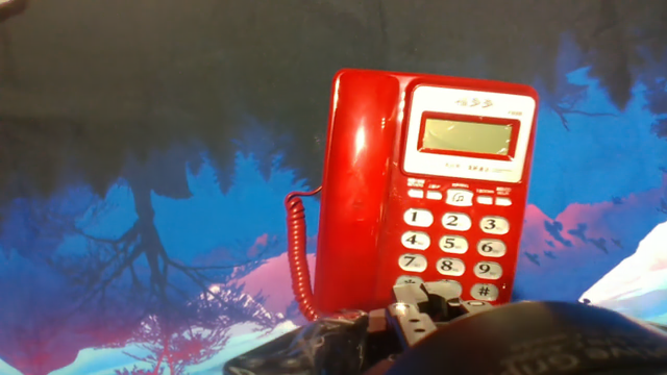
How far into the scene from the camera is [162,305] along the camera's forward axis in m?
0.41

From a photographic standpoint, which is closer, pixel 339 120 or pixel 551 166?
pixel 339 120

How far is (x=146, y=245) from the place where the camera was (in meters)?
0.41

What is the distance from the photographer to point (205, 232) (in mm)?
416

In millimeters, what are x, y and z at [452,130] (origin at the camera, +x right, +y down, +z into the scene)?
(88, -47, 367)

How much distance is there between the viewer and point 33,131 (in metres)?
0.42

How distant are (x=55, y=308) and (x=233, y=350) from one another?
6.26 inches

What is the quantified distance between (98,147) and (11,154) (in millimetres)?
77

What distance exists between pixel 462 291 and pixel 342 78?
19.5 cm

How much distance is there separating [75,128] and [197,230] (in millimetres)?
141

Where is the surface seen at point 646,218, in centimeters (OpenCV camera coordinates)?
(27.4, 2.5, 42.3)

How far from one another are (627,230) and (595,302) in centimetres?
7.0

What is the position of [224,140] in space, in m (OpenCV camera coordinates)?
(-0.103, -0.045, 0.421)

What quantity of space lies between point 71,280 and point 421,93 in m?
0.34

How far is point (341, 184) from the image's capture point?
14.72 inches

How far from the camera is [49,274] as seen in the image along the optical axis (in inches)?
16.24

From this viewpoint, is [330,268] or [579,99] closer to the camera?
[330,268]

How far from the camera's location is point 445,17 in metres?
0.43

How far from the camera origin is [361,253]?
38.1 centimetres

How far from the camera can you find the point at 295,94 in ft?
1.39

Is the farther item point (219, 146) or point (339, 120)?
point (219, 146)
